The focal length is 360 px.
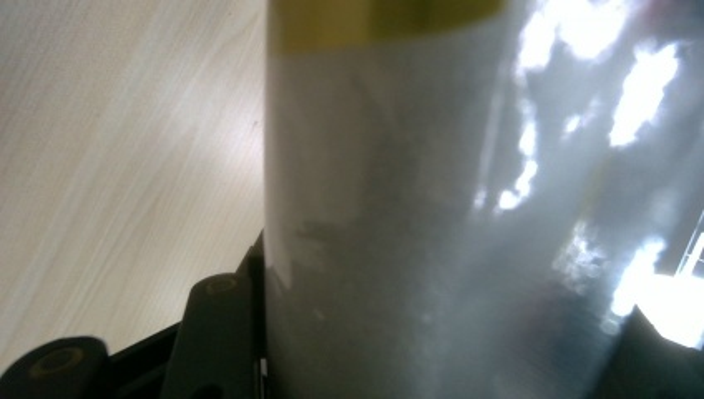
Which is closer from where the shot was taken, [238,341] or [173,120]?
[238,341]

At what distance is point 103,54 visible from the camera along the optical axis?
0.528 ft

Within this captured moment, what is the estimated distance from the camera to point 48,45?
139 mm

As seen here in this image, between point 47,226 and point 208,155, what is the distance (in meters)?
0.116

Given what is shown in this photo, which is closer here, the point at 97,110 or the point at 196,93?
the point at 97,110

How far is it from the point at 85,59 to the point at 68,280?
0.381 feet

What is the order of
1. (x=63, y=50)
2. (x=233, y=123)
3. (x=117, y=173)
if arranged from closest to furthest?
(x=63, y=50) → (x=117, y=173) → (x=233, y=123)

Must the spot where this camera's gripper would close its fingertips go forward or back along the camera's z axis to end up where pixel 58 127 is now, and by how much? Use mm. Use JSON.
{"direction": "forward", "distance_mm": 43}

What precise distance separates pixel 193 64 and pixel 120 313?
0.565 ft

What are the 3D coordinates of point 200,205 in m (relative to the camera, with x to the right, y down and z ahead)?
(-0.120, 0.005, 0.285)

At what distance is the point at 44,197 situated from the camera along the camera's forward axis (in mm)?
161

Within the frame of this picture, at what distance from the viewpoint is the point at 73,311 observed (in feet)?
0.666

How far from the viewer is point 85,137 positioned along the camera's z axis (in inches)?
6.63

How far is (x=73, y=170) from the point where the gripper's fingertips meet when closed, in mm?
153

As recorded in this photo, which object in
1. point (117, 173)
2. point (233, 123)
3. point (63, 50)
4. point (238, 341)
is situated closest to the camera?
point (238, 341)

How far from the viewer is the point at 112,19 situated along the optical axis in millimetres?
159

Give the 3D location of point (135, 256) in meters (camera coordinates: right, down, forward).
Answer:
(-0.142, 0.038, 0.236)

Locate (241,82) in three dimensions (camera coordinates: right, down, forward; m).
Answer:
(-0.082, -0.088, 0.271)

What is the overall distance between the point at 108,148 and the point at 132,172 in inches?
0.94

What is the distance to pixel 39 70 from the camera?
0.458 feet

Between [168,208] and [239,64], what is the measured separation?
0.114m

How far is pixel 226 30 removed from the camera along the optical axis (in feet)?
0.763

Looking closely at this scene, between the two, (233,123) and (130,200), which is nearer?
(130,200)

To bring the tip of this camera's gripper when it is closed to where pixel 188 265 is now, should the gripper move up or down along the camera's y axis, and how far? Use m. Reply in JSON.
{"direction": "down", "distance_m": 0.049}

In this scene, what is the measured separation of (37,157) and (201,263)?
18.9cm

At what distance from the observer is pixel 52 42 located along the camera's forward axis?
0.140 metres

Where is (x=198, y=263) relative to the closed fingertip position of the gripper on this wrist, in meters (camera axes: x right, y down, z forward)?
(-0.144, 0.050, 0.205)
